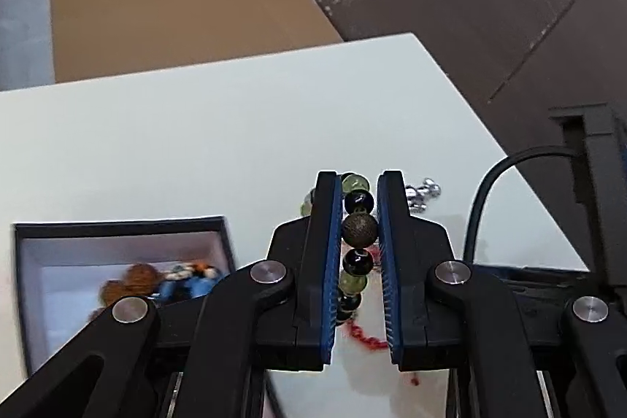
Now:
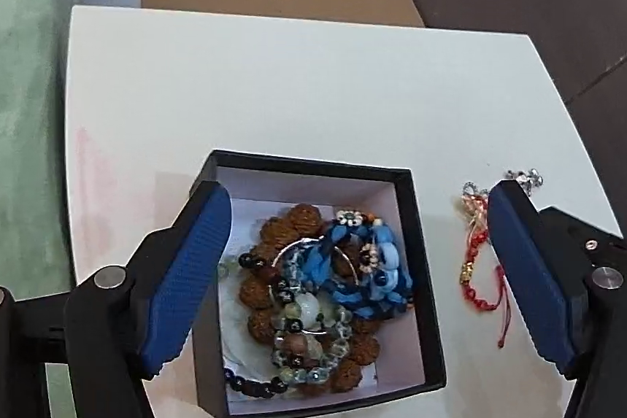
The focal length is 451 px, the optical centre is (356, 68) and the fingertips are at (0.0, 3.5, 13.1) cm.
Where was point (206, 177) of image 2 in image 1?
[17, 250]
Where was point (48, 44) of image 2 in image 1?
out of view
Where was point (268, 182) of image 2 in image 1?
[99, 247]
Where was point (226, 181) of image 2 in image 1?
[39, 252]
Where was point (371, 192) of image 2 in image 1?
[207, 242]
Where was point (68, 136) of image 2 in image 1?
out of view
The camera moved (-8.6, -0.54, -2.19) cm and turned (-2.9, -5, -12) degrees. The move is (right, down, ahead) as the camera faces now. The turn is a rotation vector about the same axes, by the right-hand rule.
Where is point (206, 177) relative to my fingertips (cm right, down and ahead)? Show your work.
Match in image 1: (17, 250)
Lens distortion: too large to triangulate
Depth by eye: about 18.3 cm
Right of the camera: about -6.5 cm
Down from the camera: about 4.7 cm
Offset = (right, down, depth) - fingertips = (-6.5, 4.7, 18.3) - (0.0, 3.5, 13.1) = (-6.5, 1.2, 5.2) cm
Is that point where the fingertips would close? no
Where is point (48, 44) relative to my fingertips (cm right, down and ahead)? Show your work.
Match in image 1: out of view, so can't triangulate
Depth by eye: about 23.2 cm
Right of the camera: about -19.1 cm
Down from the camera: about -1.4 cm
Offset = (right, down, depth) - fingertips = (-19.1, -1.4, 23.2) - (0.0, 3.5, 13.1) = (-19.1, -4.9, 10.1) cm
Is that point where the fingertips would close? no
